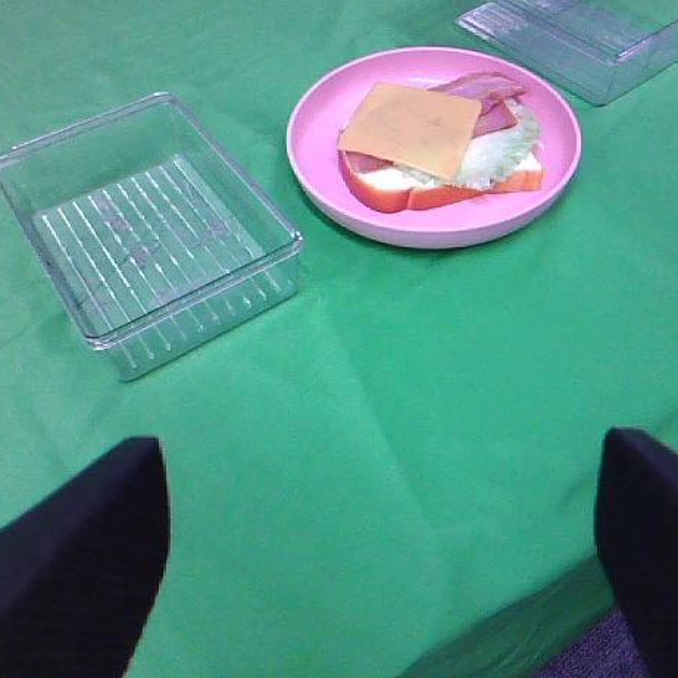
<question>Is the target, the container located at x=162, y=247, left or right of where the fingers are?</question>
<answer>Left, I think.</answer>
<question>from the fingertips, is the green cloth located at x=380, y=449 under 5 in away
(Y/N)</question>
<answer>N</answer>
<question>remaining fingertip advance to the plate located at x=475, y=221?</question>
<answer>37.8 cm more.</answer>
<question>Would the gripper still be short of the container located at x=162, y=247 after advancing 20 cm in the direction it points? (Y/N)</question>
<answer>Y</answer>
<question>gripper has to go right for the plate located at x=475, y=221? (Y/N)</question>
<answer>Y</answer>
